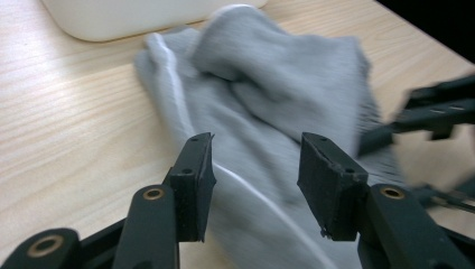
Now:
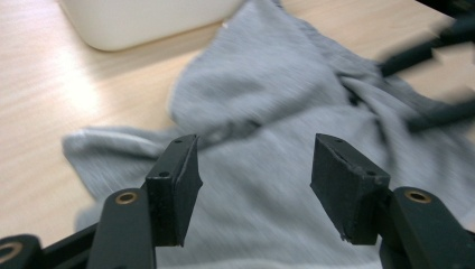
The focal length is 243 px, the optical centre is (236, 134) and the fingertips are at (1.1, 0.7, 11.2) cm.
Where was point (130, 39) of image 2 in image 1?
[115, 30]
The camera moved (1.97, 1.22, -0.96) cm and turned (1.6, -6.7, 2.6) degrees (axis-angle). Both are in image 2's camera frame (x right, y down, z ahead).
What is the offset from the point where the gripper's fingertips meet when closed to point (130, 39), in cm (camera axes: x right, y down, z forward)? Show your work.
Match in image 1: (115, 30)
Lens distortion: small
Without the rotation = (115, 30) rotated by (-1.6, 6.7, -2.6) degrees = (146, 47)
Shift in x = 146 - 130 = 16 px
Pixels from centre = 146 - 236 = -90 px
Depth = (focal length × move right - pixels from centre × move ahead) / shift = (243 × 1.97 - (-90) × (-0.96)) / 16 = (478.71 - 86.4) / 16 = 392.31 / 16 = 24.5 cm
Right of the camera = (x - centre x) × depth / focal length = (130 - 236) × 24.5 / 243 = -10.7 cm
Down from the camera = (y - centre y) × depth / focal length = (39 - 134) × 24.5 / 243 = -9.6 cm
Offset = (right, down, depth) - fingertips = (-10.7, -9.6, 24.5) - (1.1, 0.7, 11.2) = (-11.8, -10.3, 13.3) cm
Between the fingers? no
